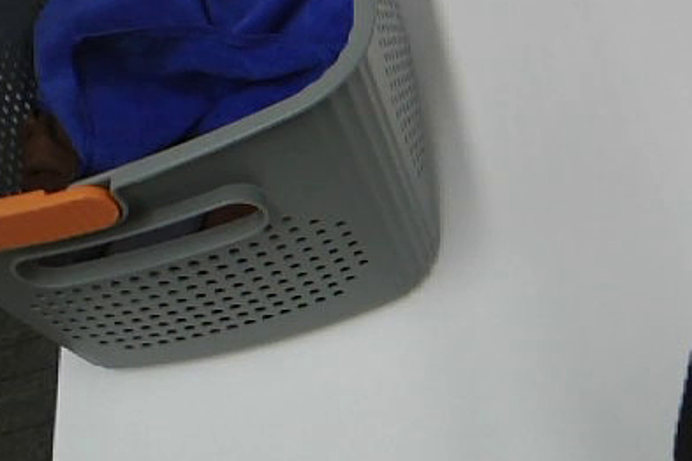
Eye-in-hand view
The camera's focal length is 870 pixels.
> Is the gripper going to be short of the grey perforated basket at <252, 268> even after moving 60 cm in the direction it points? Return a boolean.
False
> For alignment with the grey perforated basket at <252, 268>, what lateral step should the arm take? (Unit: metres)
Left: 0.036 m
